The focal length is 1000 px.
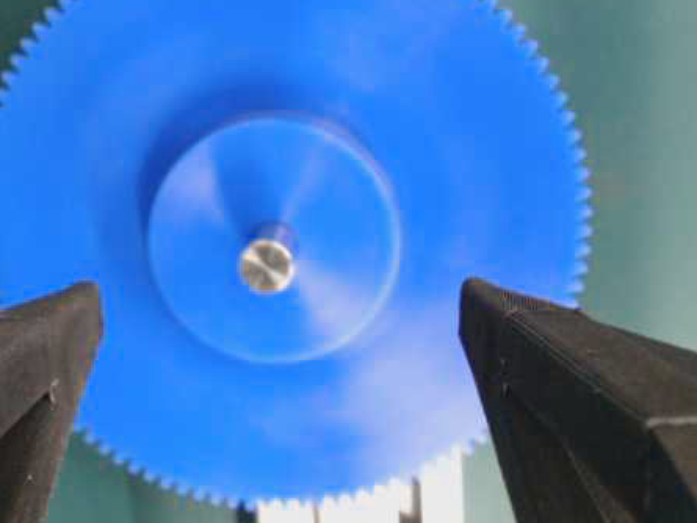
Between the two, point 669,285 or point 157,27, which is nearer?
point 157,27

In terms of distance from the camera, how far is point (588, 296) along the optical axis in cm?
30.7

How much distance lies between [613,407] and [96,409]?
0.616ft

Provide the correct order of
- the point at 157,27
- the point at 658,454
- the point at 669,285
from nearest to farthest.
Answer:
1. the point at 658,454
2. the point at 157,27
3. the point at 669,285

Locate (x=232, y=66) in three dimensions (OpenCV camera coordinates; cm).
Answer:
(-2.8, -4.8, 24.2)

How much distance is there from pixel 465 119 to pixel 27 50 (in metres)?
0.109

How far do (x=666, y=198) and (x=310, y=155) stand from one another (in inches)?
4.64

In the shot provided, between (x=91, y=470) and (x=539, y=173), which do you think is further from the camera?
(x=91, y=470)

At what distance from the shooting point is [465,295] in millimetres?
161

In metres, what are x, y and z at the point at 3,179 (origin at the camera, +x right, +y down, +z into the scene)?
(-0.088, -0.021, 0.251)

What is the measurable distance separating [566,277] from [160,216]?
10.3 centimetres

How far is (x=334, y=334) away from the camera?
9.76 inches

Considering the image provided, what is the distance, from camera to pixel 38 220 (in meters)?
0.253

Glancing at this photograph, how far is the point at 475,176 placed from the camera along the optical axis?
0.813ft

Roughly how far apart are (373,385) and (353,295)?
0.099 ft

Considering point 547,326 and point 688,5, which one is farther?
point 688,5

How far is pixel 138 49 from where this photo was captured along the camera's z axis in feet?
0.794

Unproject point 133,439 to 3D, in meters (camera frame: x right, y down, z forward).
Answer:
(-0.058, 0.048, 0.268)

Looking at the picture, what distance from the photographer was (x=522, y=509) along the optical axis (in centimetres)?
13.8

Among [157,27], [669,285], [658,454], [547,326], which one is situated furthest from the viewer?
[669,285]

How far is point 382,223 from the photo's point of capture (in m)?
0.243

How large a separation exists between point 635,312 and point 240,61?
0.146 meters

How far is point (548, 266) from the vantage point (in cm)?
25.3
